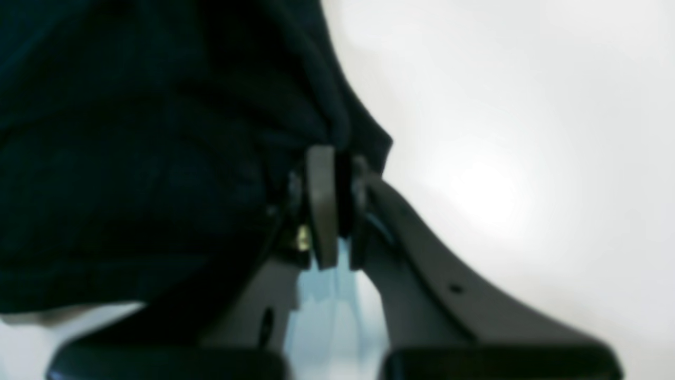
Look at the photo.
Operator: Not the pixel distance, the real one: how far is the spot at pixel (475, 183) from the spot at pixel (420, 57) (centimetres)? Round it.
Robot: Around 7 centimetres
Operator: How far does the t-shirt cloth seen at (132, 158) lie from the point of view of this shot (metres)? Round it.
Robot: Around 0.14 metres
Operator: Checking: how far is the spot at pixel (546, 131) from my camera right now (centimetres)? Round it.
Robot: Around 14 centimetres
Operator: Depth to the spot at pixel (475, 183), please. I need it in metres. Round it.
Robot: Around 0.14 metres
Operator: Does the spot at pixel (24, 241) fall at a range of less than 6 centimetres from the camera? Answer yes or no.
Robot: No
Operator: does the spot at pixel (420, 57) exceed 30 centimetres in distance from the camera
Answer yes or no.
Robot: No
